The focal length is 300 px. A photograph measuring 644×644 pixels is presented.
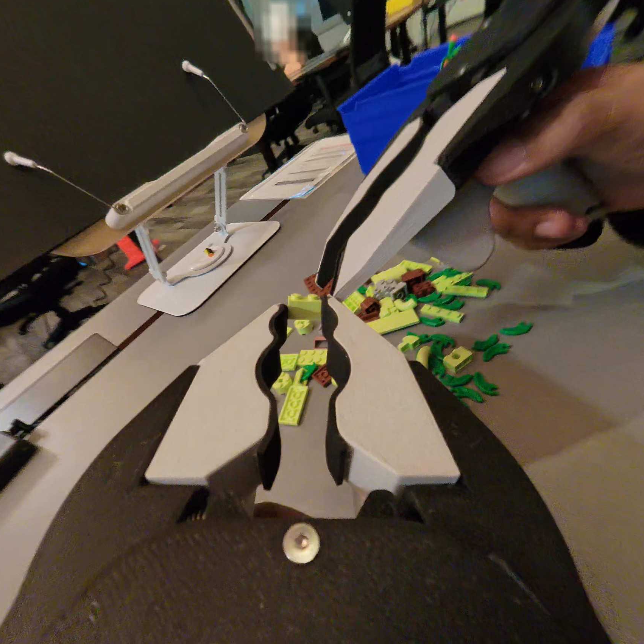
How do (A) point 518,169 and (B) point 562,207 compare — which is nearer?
(A) point 518,169

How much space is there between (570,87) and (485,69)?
0.035m

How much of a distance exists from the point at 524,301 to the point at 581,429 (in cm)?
10.1

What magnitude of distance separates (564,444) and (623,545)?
4.4cm

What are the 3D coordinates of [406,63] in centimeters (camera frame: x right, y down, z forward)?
(86.6, -271.5, 340.8)

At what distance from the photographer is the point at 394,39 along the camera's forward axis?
133.86 inches

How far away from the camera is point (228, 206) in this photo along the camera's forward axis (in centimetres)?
296.7

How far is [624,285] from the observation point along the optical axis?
21.9 cm

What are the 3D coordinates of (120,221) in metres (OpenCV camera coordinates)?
(-0.203, -0.099, 0.300)

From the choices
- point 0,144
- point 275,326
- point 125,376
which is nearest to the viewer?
point 275,326

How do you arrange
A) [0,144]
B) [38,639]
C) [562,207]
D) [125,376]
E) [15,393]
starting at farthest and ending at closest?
1. [15,393]
2. [125,376]
3. [0,144]
4. [562,207]
5. [38,639]

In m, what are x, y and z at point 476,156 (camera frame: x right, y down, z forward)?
(0.056, -0.061, 0.119)

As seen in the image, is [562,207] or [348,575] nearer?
[348,575]

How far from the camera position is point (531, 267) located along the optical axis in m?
0.258

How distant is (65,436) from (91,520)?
346mm

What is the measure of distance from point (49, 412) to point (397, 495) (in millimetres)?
459

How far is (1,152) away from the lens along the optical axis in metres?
0.259

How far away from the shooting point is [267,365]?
0.097 m

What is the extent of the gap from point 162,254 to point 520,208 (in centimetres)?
299.1

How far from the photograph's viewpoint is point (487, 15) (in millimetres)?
2011

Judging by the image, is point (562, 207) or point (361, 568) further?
point (562, 207)

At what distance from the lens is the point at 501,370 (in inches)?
7.99

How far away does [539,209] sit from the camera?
164 millimetres
